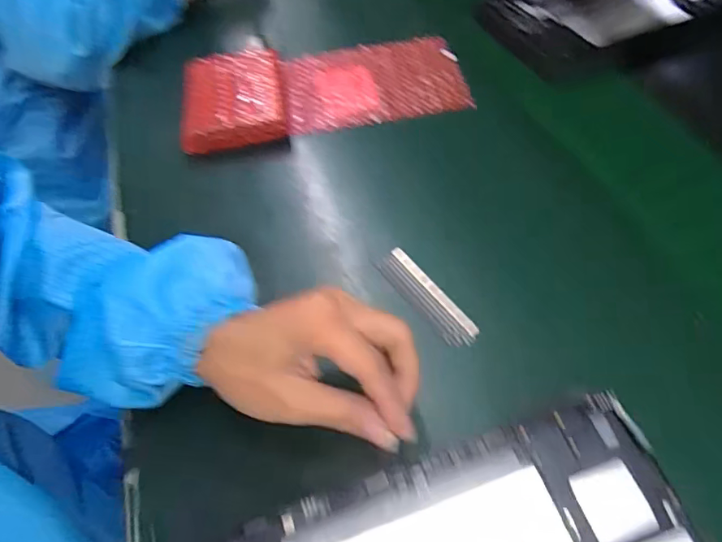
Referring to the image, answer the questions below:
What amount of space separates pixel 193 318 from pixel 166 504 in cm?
12.6

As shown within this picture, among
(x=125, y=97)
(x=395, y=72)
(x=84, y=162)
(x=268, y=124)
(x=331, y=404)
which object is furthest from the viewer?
(x=84, y=162)

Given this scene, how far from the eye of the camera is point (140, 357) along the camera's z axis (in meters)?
0.268

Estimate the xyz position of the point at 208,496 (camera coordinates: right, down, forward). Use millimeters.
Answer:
(-95, 140, 321)

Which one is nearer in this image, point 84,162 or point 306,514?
point 306,514

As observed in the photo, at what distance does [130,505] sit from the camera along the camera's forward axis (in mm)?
302

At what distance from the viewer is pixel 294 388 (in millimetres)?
255

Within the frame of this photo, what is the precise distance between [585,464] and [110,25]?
0.584m

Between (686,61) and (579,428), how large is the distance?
0.445 metres

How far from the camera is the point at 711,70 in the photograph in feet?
1.706

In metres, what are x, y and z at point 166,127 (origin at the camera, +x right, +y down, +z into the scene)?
(-0.238, -0.176, 0.628)

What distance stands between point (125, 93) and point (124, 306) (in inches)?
16.93

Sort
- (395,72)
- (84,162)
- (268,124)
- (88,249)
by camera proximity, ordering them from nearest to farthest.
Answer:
(88,249)
(268,124)
(395,72)
(84,162)

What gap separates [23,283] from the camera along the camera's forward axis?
317 millimetres

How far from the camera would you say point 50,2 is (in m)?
0.512

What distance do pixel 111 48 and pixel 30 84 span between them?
13.2cm

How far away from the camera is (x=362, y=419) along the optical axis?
253mm

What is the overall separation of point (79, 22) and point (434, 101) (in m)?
0.367

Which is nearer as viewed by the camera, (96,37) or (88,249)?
(88,249)

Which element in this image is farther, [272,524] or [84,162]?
[84,162]

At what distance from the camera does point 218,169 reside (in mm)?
664

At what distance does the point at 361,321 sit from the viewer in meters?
0.270

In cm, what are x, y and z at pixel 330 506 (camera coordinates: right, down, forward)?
(-1.5, 12.4, 26.7)
